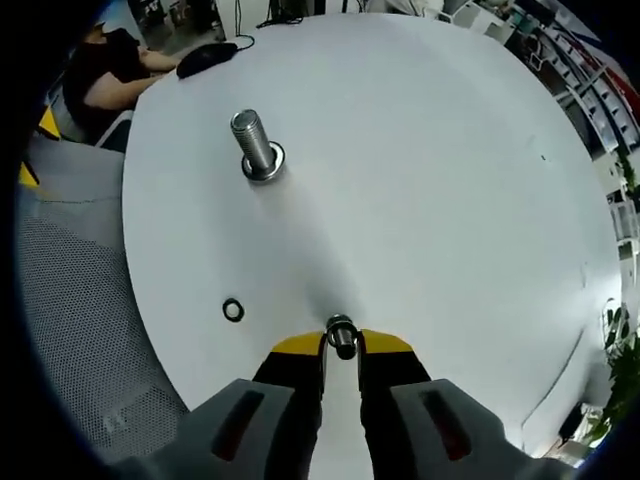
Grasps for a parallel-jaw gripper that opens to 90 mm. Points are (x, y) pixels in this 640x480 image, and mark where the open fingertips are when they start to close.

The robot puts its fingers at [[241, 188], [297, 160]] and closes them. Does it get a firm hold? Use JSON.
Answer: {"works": false, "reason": "misses"}

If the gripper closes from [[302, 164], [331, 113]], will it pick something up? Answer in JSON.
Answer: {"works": false, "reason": "misses"}

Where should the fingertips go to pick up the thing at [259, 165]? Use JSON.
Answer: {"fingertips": [[228, 157], [279, 130]]}

